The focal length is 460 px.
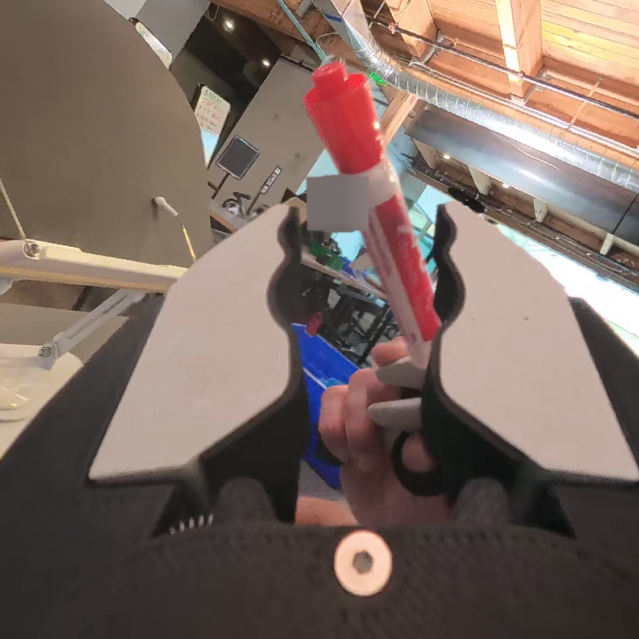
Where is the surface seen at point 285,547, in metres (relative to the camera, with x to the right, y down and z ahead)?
(-0.003, 0.024, 0.056)

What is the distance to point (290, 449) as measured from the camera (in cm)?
7.9

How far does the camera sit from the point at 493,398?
0.235 ft

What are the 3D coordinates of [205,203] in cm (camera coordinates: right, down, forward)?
(-14.2, -15.6, 59.1)

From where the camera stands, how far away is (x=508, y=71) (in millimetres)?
3446

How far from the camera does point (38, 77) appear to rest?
38.8 centimetres

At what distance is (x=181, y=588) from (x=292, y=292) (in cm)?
6.4

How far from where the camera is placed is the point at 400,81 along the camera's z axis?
441.0cm

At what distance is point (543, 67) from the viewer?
12.881 feet

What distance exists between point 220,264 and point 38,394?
0.48 metres

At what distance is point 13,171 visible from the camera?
353 mm

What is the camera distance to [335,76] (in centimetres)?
11.1

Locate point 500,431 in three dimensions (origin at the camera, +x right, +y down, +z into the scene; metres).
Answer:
(0.027, 0.015, 0.067)

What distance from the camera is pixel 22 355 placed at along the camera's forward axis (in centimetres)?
54.7
